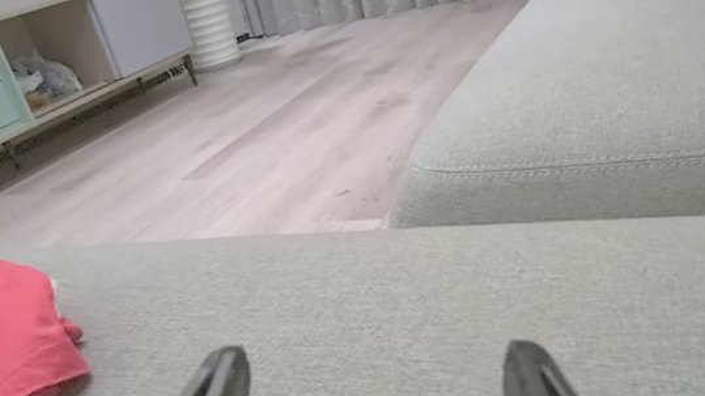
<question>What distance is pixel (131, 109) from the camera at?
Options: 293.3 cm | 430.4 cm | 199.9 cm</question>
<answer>293.3 cm</answer>
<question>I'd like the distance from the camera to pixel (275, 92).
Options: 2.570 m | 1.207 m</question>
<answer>2.570 m</answer>
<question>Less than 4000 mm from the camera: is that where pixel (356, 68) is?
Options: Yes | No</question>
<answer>Yes</answer>
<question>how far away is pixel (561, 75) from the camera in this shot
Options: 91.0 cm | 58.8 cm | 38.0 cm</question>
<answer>58.8 cm</answer>
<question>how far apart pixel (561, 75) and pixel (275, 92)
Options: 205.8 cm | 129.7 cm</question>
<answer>205.8 cm</answer>
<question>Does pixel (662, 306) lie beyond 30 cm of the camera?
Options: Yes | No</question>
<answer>No</answer>
